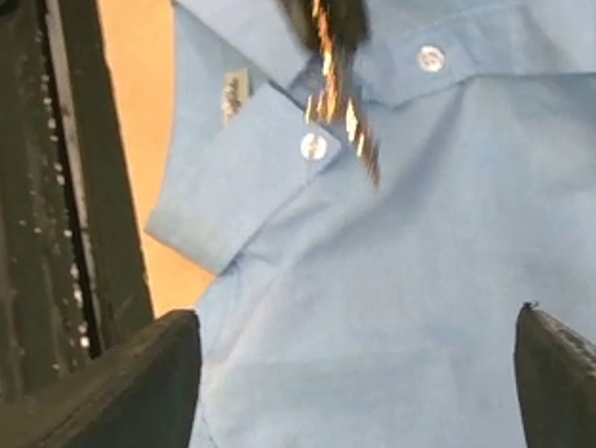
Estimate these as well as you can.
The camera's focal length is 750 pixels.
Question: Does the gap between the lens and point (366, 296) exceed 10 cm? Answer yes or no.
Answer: Yes

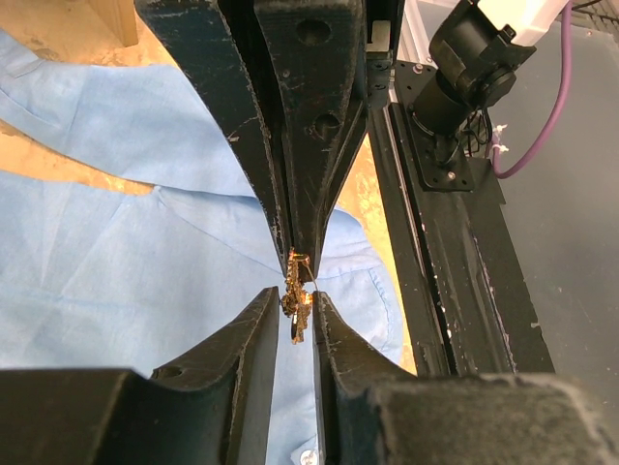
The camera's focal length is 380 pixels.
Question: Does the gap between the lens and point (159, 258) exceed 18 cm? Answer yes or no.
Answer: Yes

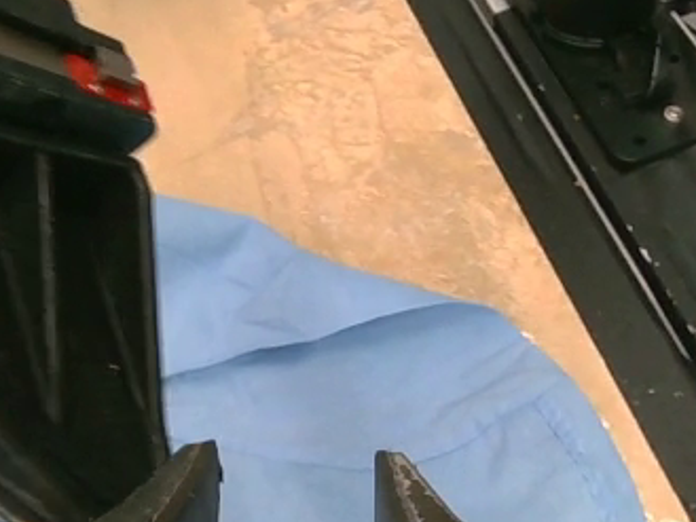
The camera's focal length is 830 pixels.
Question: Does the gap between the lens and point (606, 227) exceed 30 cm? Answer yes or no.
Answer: Yes

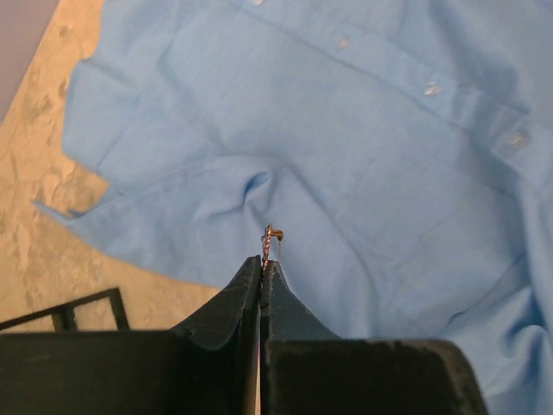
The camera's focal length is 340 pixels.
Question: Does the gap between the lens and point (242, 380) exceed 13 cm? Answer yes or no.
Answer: No

